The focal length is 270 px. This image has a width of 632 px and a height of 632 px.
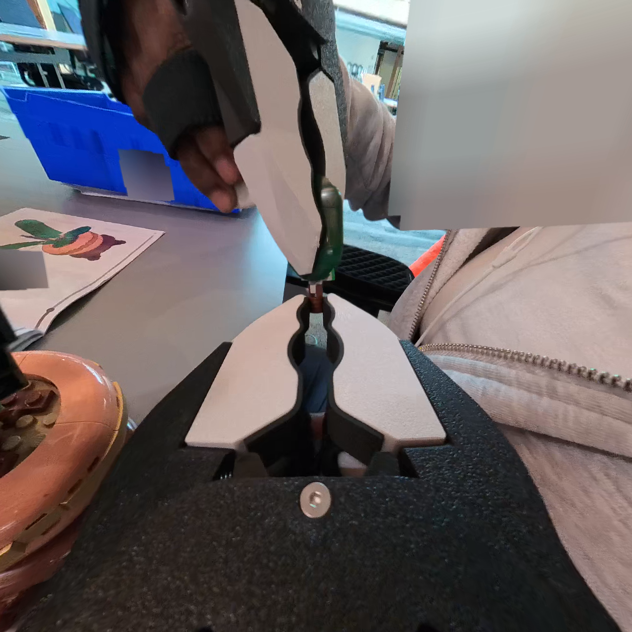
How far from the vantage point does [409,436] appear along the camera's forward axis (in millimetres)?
64

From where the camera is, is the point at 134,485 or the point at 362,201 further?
the point at 362,201

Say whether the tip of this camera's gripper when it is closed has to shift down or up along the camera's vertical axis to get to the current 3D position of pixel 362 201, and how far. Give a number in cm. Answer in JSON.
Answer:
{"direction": "up", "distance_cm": 13.0}

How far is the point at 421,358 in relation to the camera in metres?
0.087

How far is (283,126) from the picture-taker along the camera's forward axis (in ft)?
0.316

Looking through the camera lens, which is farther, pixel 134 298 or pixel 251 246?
pixel 251 246

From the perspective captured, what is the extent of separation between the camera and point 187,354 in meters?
0.219

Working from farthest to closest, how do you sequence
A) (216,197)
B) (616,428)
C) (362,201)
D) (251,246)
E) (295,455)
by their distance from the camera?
(251,246) → (362,201) → (295,455) → (216,197) → (616,428)

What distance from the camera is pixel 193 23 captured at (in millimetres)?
79

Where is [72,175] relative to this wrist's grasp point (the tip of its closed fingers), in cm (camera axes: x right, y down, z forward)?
(-34.6, -19.1, 23.3)

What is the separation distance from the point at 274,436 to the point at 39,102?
0.496 meters

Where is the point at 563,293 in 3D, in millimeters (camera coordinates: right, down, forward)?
(124, -11, 133)

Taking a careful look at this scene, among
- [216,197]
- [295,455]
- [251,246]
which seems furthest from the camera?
[251,246]

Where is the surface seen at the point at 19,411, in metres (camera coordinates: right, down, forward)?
(-0.113, 0.036, 0.101)

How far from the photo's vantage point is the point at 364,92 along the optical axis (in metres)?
0.236

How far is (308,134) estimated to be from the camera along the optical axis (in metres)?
0.122

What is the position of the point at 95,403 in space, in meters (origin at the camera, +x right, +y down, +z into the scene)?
(-0.090, 0.036, 0.108)

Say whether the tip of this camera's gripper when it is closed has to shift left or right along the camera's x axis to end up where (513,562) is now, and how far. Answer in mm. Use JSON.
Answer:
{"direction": "right", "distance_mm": 31}

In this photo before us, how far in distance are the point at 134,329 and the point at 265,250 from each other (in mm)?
193

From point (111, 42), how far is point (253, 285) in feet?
0.687

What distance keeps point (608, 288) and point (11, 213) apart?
22.11 inches

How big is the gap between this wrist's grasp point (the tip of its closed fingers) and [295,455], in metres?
0.107

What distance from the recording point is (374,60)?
191.21 inches

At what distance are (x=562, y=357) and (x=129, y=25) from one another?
227mm

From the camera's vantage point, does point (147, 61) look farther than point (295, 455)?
No

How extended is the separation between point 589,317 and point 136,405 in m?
0.261

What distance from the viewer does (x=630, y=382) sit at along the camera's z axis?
8.9 cm
